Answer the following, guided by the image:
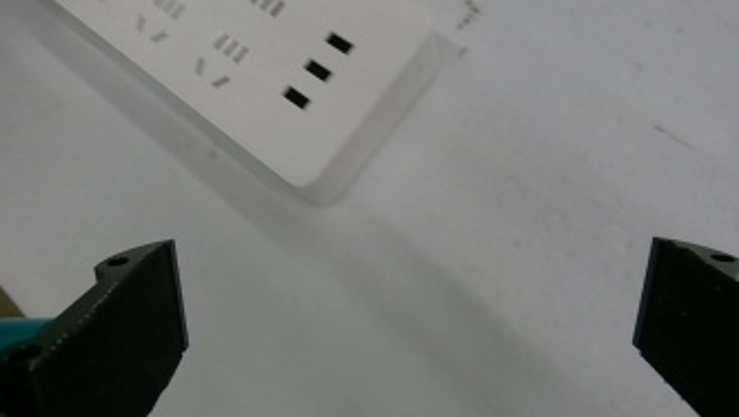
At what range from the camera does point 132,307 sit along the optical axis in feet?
0.259

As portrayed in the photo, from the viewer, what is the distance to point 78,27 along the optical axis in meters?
0.266

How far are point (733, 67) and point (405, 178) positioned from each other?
13.3cm

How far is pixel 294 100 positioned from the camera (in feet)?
0.635

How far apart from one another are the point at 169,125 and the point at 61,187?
67 mm

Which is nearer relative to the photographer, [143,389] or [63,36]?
[143,389]

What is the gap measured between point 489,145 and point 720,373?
13.6cm

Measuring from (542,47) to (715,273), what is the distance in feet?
0.499

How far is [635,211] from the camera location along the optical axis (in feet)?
0.604

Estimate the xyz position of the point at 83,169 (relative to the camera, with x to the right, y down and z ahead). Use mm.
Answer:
(-147, -20, 243)

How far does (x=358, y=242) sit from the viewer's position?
20.4 cm

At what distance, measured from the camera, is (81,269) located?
229 mm

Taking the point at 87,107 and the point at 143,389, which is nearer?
the point at 143,389

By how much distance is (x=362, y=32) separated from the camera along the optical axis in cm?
19.4

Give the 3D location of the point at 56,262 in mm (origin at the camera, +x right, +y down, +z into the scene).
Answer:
(-155, 27, 233)

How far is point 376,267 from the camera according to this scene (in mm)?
199

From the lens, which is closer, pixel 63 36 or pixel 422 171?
pixel 422 171

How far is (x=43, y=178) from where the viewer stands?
9.73 inches

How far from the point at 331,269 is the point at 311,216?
0.083 ft

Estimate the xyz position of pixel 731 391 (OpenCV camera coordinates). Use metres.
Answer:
(0.057, 0.029, 0.076)

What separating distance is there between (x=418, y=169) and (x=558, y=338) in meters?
0.086

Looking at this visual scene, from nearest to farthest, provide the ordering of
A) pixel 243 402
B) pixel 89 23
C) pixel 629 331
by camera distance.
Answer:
pixel 629 331 < pixel 243 402 < pixel 89 23

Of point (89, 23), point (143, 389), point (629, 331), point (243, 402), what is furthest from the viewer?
point (89, 23)
